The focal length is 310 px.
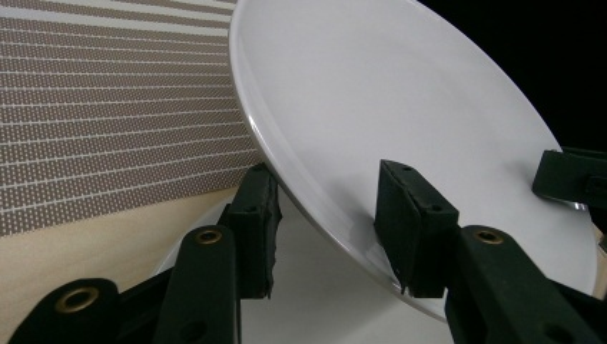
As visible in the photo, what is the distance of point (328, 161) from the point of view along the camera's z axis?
113mm

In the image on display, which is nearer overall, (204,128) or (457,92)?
(457,92)

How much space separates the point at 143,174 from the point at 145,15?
15.5 centimetres

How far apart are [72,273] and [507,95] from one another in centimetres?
26.3

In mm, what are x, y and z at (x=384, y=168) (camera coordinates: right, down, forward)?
(24, -1, 92)

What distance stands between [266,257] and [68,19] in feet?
0.81

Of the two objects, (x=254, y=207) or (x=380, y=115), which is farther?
(x=380, y=115)

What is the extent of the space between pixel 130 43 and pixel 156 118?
7.3 centimetres

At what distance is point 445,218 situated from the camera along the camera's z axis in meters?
0.07

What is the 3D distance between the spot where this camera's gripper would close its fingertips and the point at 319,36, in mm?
85

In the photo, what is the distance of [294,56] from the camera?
0.434 ft

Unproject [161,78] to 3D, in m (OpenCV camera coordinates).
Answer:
(-0.103, -0.068, 0.224)

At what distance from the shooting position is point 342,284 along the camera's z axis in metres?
0.19

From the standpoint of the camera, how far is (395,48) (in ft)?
0.60

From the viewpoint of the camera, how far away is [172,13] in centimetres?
26.9

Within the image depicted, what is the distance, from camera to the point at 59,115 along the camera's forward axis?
0.18 metres

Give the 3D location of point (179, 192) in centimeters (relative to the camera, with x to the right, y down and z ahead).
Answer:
(-7.3, 1.2, 18.3)

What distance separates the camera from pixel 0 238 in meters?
0.14

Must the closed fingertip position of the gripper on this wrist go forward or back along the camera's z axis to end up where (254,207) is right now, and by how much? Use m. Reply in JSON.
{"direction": "back", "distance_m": 0.040}

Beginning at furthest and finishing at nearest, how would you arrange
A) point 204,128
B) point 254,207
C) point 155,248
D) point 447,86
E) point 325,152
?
1. point 204,128
2. point 447,86
3. point 155,248
4. point 325,152
5. point 254,207

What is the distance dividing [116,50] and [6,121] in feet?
0.28

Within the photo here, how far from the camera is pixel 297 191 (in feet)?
0.30

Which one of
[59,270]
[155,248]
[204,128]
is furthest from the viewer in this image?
[204,128]

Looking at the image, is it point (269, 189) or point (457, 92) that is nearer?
point (269, 189)

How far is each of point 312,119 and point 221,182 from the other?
0.10 m

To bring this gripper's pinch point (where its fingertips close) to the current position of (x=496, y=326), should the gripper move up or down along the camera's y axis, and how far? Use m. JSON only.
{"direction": "down", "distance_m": 0.018}

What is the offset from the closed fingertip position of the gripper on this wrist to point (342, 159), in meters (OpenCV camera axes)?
(0.005, -0.012, 0.005)
